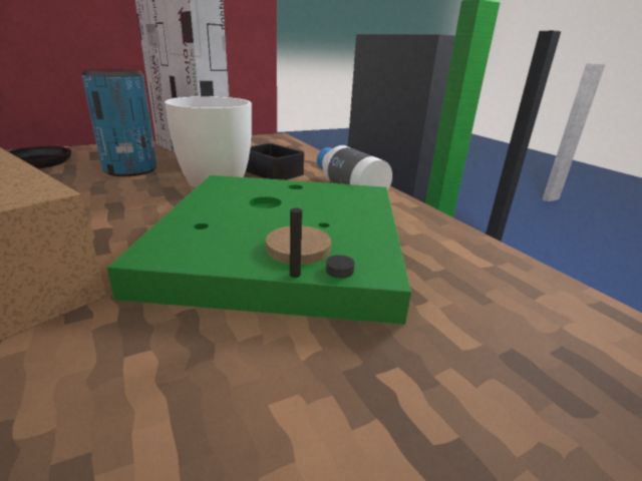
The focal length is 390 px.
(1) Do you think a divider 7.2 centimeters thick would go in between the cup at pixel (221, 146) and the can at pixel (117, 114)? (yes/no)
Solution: no
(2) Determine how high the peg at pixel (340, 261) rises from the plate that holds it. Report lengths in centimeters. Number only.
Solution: 0.7
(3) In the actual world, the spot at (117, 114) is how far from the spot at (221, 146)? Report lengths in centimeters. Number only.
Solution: 13.5
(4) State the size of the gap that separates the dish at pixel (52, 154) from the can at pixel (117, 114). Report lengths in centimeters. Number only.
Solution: 5.7
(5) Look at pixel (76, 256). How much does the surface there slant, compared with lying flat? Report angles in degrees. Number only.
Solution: 90
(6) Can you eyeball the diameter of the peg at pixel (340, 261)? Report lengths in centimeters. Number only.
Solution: 1.9
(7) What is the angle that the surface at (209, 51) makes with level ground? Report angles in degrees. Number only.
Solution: 90
